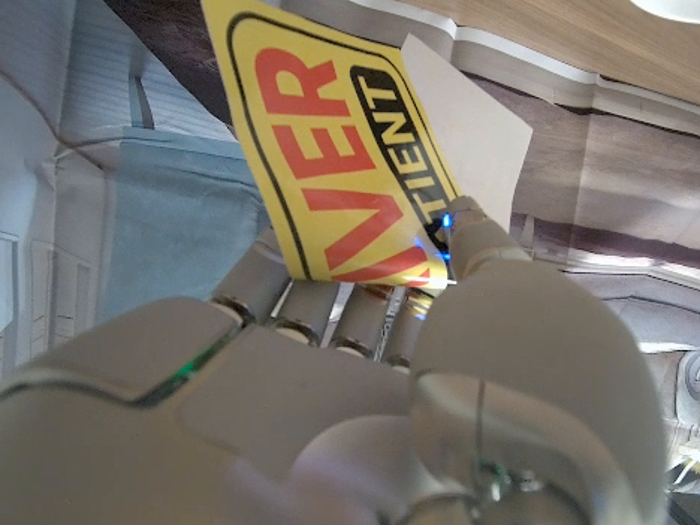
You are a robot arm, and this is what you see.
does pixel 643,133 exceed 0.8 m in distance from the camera No
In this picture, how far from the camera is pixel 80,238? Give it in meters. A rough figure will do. 0.50
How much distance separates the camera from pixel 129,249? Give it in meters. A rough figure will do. 0.50
